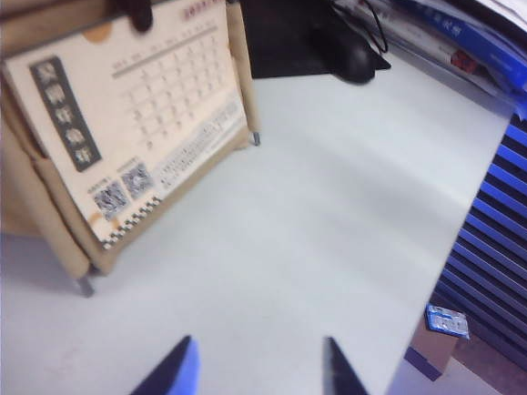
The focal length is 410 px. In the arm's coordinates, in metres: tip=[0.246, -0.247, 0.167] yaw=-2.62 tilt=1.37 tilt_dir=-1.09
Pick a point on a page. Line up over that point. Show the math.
Page: at (137, 132)
Going straight down, the gripper lands: below the image
Offset right in the image: about -0.078 m
Offset up in the image: about 0.161 m
Image right, in the arm's axes = (cos(yaw), sin(yaw)) = (cos(-2.62), sin(-2.62)) = (-0.867, -0.498)
Image up, in the arm's axes = (-sin(yaw), cos(yaw)) = (0.498, -0.867)
Move = offset right * image right + offset up * image up = -0.078 * (-0.867, -0.498) + 0.161 * (0.498, -0.867) = (0.148, -0.101) m
Goal = tip + move = (0.246, -0.247) + (0.148, -0.101) = (0.394, -0.348) m
Distance to move = sqrt(0.148^2 + (-0.101)^2) = 0.179 m
Lined up already (within 0.02 m)? 0.179 >= 0.02, so no
